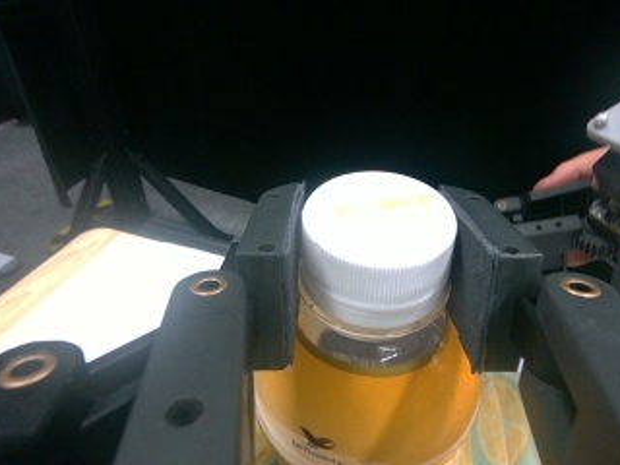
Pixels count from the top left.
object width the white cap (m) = 0.031
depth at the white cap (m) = 0.092
